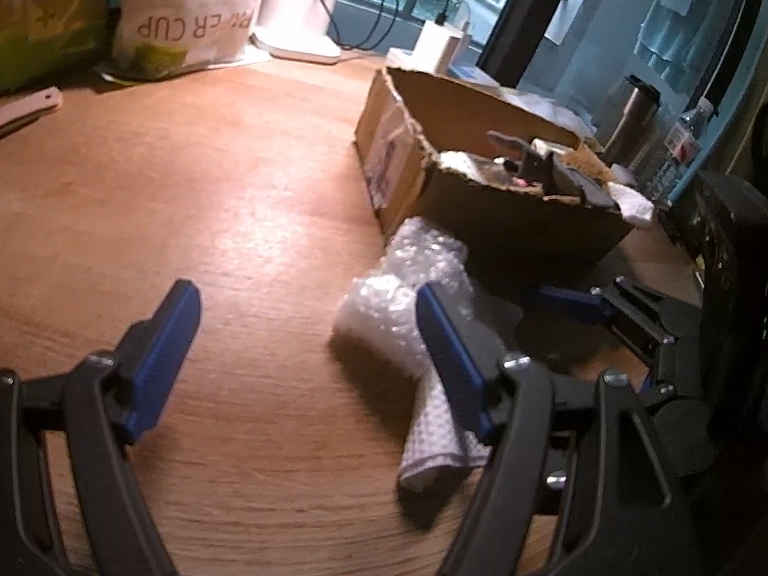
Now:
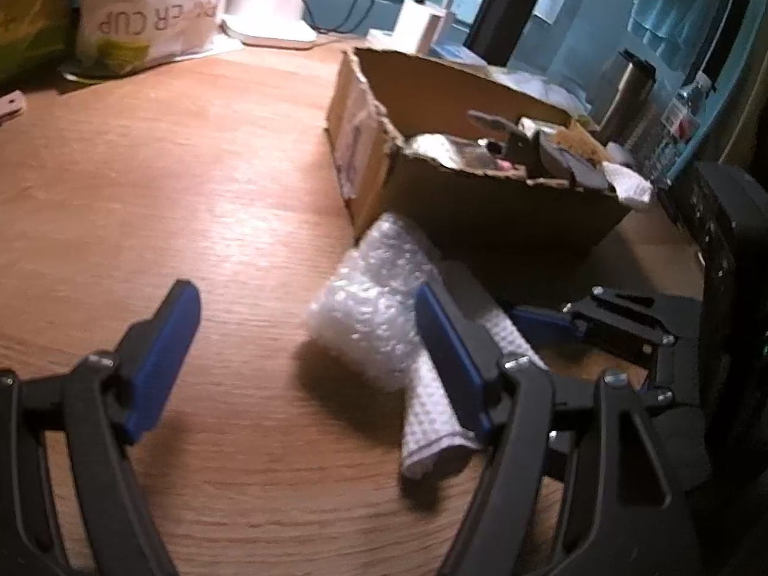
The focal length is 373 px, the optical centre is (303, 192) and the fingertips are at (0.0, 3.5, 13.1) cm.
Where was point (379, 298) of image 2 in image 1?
[407, 298]
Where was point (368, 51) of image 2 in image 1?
[398, 71]
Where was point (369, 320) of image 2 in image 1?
[399, 318]
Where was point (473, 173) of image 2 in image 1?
[497, 188]
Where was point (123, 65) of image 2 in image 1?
[160, 69]
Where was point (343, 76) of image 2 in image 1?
[375, 93]
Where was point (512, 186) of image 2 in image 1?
[529, 201]
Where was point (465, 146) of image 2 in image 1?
[483, 163]
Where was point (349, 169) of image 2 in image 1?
[380, 181]
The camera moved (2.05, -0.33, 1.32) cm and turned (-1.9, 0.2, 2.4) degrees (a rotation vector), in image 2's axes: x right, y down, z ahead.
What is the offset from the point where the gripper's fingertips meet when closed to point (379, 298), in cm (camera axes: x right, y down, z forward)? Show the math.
In image 1: (407, 298)
Lens distortion: too large to triangulate
Depth by eye ≈ 14.4 cm
Right of the camera ≈ 3.1 cm
Down from the camera ≈ 4.3 cm
Offset = (right, down, depth) − fingertips = (3.1, 4.3, 14.4) − (0.0, 3.5, 13.1) = (3.1, 0.8, 1.3) cm
Between the fingers? maybe
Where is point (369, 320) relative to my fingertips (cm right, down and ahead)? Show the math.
In image 1: (399, 318)
Lens distortion: too large to triangulate
Depth by eye ≈ 13.7 cm
Right of the camera ≈ 2.6 cm
Down from the camera ≈ 4.9 cm
Offset = (right, down, depth) − fingertips = (2.6, 4.9, 13.7) − (0.0, 3.5, 13.1) = (2.6, 1.4, 0.6) cm
Between the fingers? maybe
